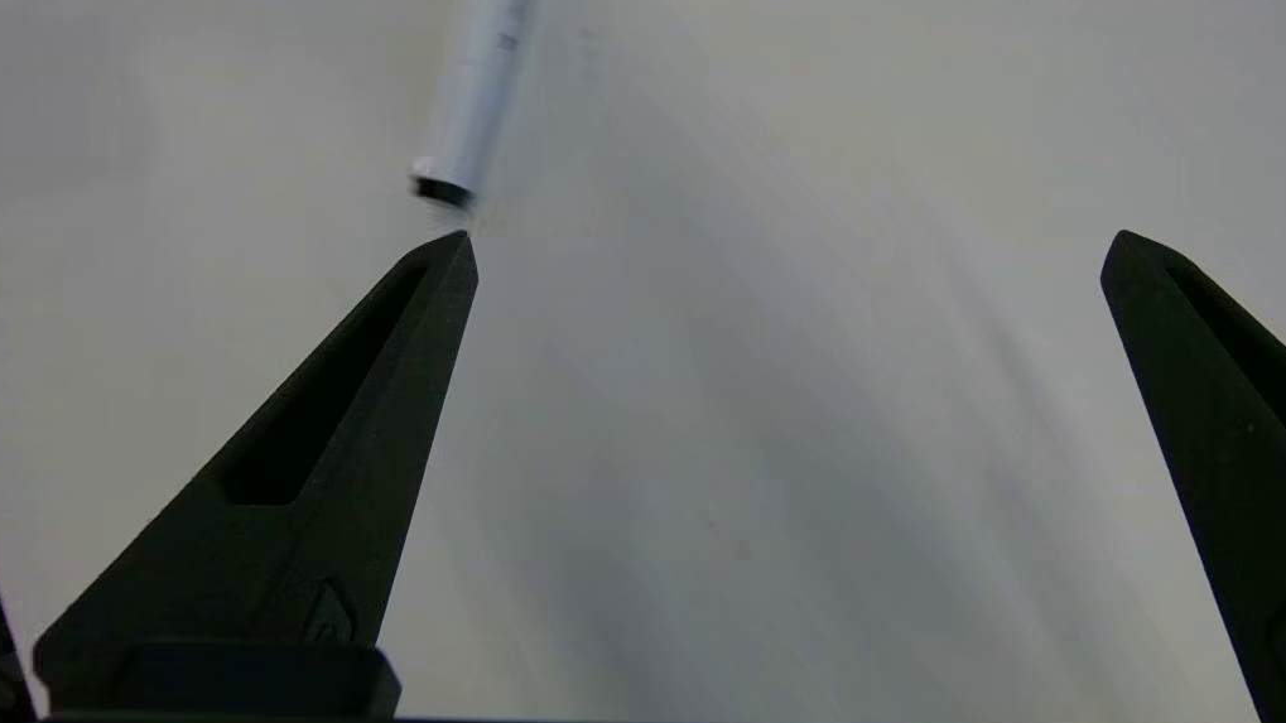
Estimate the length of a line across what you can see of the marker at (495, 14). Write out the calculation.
True size ≈ 2.1 cm
Endpoints: (463, 5), (530, 25)
Size in the image = √((530 - 463)² + (25 - 5)²) = 70 px
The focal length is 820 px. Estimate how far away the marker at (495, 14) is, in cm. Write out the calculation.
Depth = focal length · true size / size in the image = 820 · 2.1 / 70 = 24.6 cm
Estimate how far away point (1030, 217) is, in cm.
21.7
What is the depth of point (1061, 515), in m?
0.201
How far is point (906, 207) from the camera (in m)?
0.223
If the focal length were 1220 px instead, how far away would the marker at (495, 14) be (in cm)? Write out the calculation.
Depth = focal length · true size / size in the image = 1220 · 2.1 / 70 = 36.6 cm
